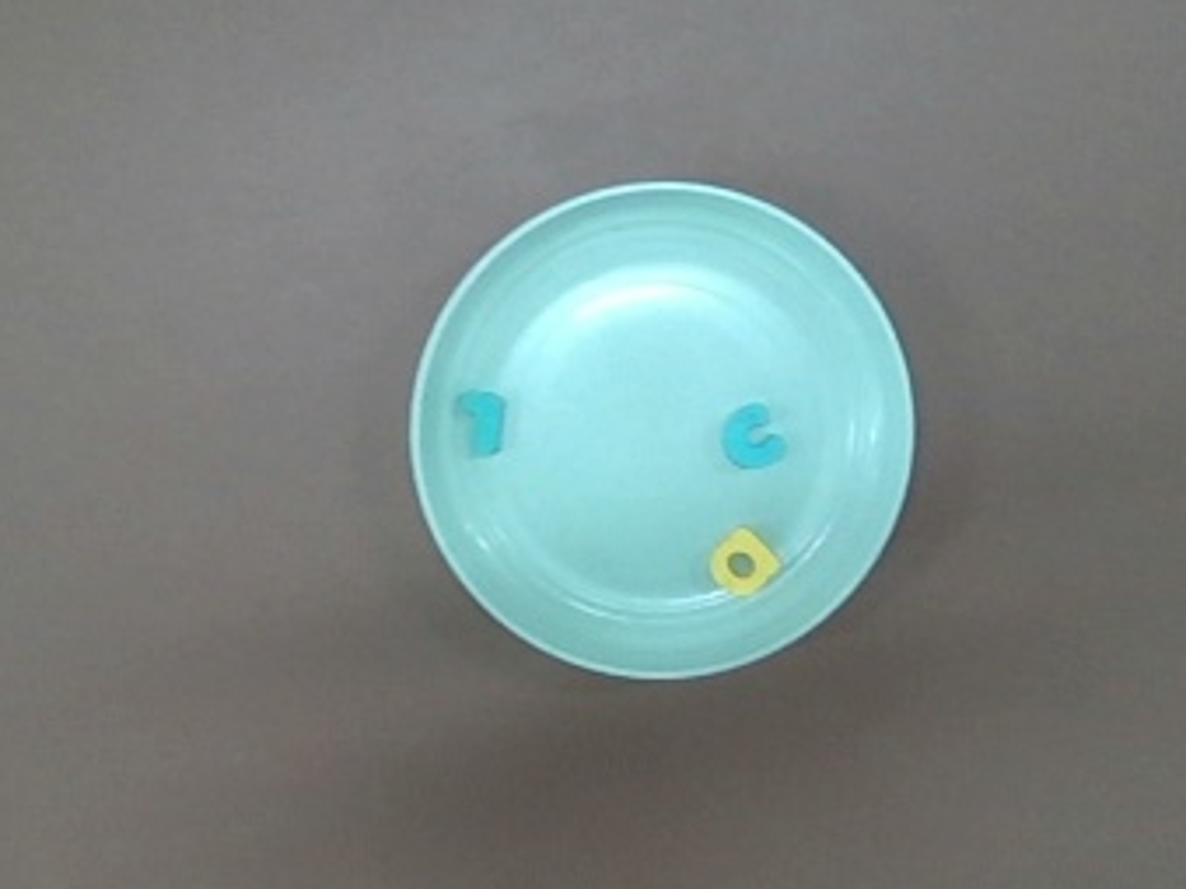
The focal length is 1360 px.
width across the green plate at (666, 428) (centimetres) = 19.7
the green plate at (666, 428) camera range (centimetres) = 55.5
